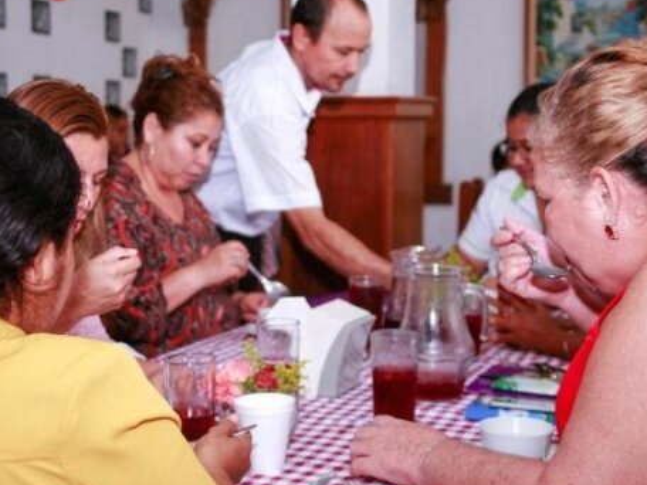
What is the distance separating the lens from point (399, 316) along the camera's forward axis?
2.56 metres

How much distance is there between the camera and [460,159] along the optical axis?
22.7ft

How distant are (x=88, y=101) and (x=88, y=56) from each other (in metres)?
4.55

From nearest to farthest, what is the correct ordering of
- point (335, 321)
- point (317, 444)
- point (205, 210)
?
point (317, 444)
point (335, 321)
point (205, 210)

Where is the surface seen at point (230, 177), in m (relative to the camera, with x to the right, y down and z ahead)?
(-0.33, -0.23, 3.73)

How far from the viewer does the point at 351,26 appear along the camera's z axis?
3.70 metres

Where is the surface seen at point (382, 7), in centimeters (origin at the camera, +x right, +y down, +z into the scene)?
(23, -94, 423)

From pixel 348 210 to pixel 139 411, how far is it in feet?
10.6

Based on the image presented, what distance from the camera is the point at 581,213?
4.84 feet

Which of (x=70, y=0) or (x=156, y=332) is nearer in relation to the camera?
(x=156, y=332)

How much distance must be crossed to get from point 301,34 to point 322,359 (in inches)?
76.6

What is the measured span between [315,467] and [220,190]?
2186 millimetres

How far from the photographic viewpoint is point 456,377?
207cm

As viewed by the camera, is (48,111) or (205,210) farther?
(205,210)

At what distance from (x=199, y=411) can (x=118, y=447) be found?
0.67 meters

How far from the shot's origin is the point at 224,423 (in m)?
1.55

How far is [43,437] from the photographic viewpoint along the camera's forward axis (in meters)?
1.04

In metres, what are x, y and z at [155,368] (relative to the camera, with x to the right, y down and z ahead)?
(-0.32, 0.24, 1.98)

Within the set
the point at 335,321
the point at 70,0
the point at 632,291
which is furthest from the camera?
the point at 70,0

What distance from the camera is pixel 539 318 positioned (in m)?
2.51

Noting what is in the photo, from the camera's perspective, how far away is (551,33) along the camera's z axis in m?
6.65

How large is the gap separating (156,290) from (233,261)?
0.78 ft

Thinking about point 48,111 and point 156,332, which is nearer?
point 48,111
